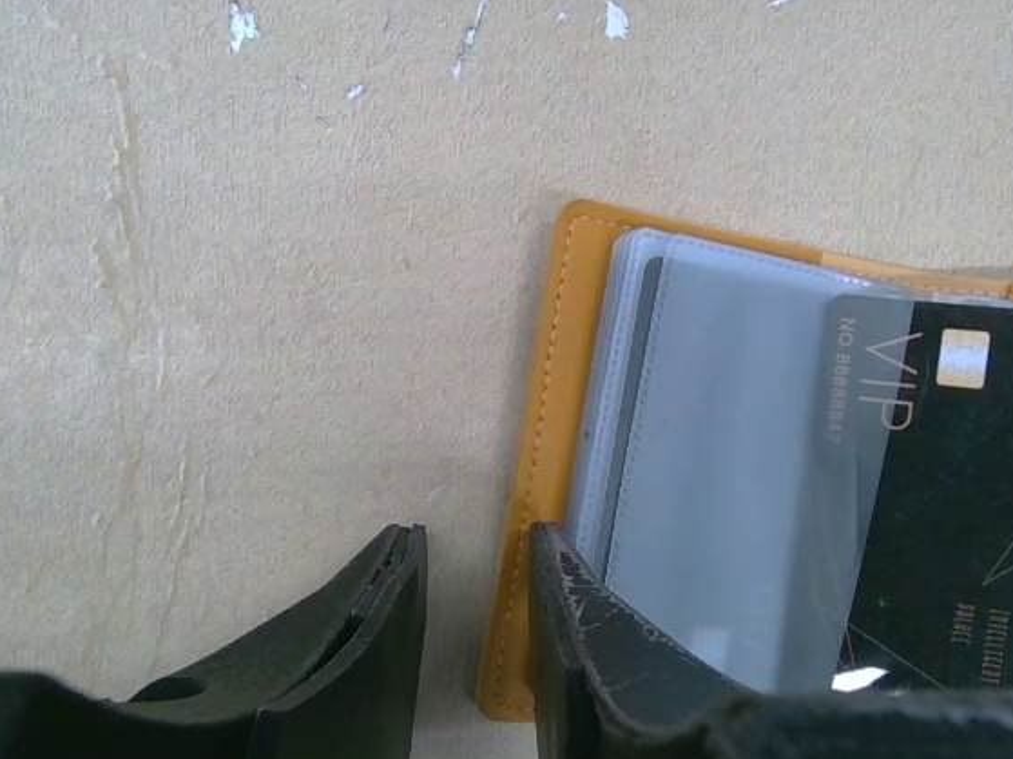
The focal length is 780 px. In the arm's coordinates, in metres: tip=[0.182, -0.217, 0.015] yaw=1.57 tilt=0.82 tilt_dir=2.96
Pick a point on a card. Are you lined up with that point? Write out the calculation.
Card: at (970, 426)
Where the gripper would land if lowered straight down: (469, 536)
Gap right in the picture: about 0.094 m
Gap up in the picture: about 0.023 m
Picture right, in the arm's axes = (cos(yaw), sin(yaw)) = (cos(1.57), sin(1.57)) = (0.001, 1.000)
Picture up, in the arm's axes = (-sin(yaw), cos(yaw)) = (-1.000, 0.001)
Move = gap right * picture right + gap up * picture up = 0.094 * (0.001, 1.000) + 0.023 * (-1.000, 0.001) = (-0.023, 0.094) m
Goal = tip + move = (0.182, -0.217) + (-0.023, 0.094) = (0.159, -0.123) m
Distance to move = sqrt((-0.023)^2 + 0.094^2) = 0.097 m
Lined up (within 0.02 m)? 0.097 >= 0.02, so no
